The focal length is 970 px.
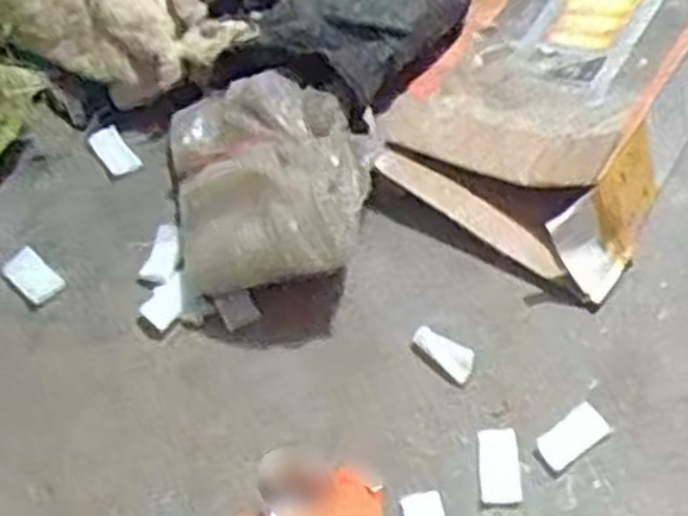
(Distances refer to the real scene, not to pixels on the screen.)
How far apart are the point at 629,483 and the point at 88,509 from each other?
1.624 ft

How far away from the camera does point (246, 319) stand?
1.011 metres

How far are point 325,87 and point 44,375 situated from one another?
0.405 m

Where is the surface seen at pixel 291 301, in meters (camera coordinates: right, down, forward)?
(-0.054, 0.045, 1.012)

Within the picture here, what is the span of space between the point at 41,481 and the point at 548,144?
614 mm

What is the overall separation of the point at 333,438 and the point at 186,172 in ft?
1.132

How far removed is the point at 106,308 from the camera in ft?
3.296

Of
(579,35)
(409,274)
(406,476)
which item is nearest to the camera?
(406,476)

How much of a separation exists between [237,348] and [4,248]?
284mm

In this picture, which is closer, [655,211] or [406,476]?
[406,476]

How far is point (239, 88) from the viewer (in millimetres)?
1055

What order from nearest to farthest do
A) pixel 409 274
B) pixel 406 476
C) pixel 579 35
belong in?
pixel 406 476 < pixel 409 274 < pixel 579 35

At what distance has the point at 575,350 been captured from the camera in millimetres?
966

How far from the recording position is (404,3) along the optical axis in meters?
1.135

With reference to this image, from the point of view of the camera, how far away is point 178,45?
43.52 inches

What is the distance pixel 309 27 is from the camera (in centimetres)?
105.9

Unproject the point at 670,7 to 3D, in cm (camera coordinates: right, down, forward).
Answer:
(38.8, -29.7, 112.2)

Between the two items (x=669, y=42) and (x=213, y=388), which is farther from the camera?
(x=669, y=42)

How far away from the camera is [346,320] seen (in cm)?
100.4

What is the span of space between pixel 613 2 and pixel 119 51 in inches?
23.61

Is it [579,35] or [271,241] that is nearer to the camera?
[271,241]

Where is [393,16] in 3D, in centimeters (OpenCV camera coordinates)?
(5.8, -28.4, 112.7)

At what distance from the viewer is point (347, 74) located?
106.2 cm
